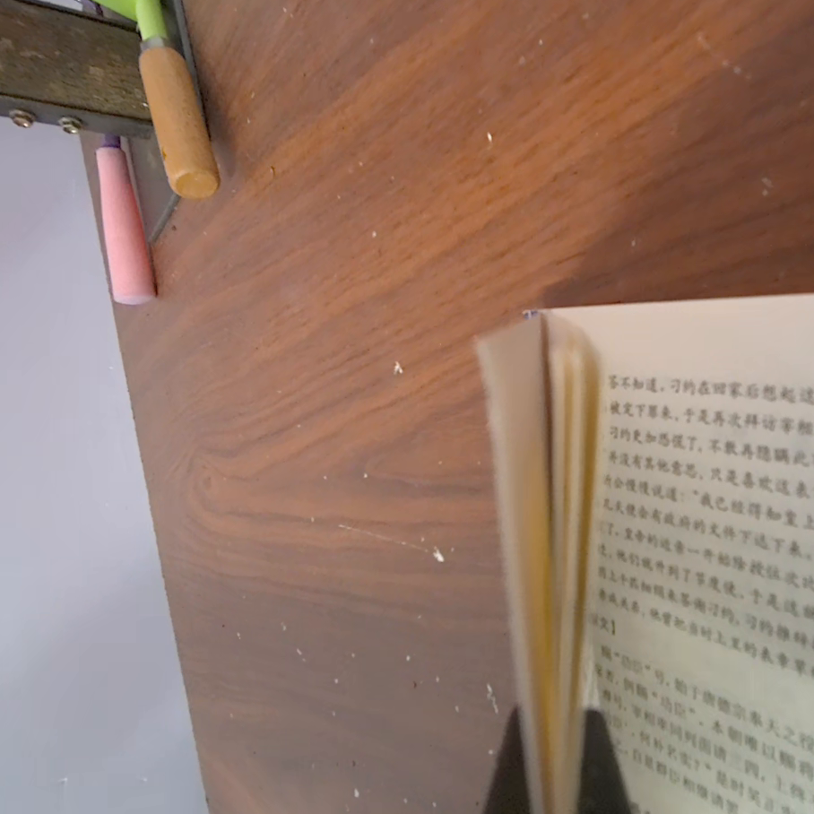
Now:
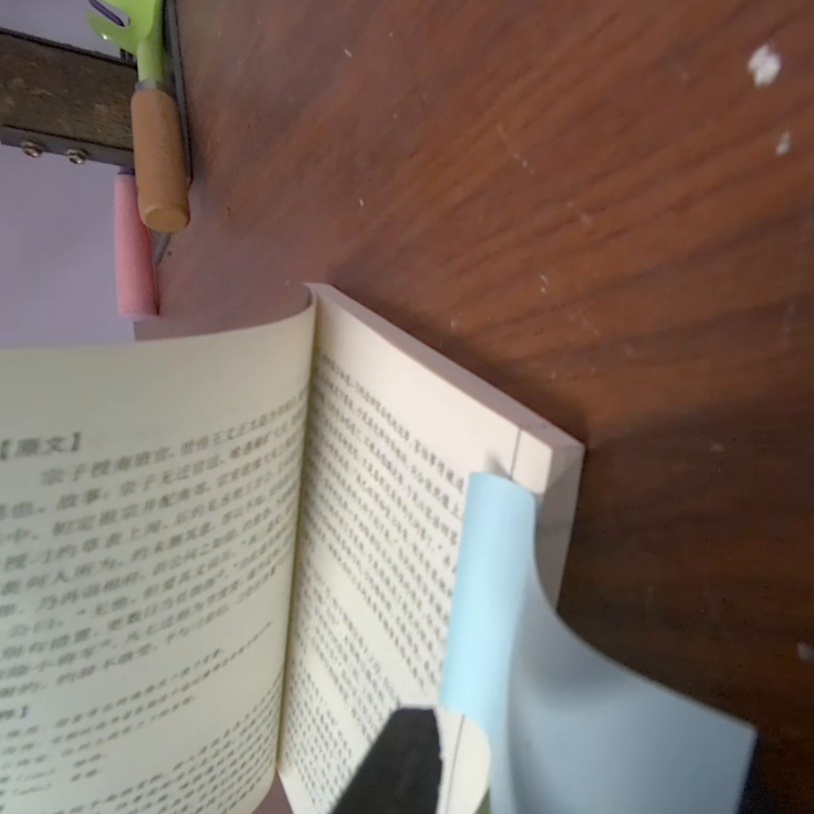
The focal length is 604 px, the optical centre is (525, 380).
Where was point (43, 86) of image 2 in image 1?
[34, 48]
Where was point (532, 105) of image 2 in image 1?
[748, 9]
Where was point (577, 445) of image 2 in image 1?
moved
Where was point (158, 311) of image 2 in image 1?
[157, 291]
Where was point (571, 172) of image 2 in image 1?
[805, 71]
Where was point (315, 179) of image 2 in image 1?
[414, 121]
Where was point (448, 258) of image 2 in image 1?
[625, 177]
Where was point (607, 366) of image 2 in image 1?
out of view
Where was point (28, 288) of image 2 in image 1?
out of view
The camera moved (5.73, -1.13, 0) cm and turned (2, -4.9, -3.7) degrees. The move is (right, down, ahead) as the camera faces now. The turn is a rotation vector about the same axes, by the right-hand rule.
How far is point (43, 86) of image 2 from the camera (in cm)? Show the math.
In image 1: (34, 48)
Lens distortion: small, but non-square pixels can throw off triangulation
Depth by eye ~ 35.4 cm
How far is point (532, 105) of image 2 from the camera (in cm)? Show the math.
In image 1: (748, 9)
Lens distortion: small, but non-square pixels can throw off triangulation
Depth by eye ~ 11.8 cm
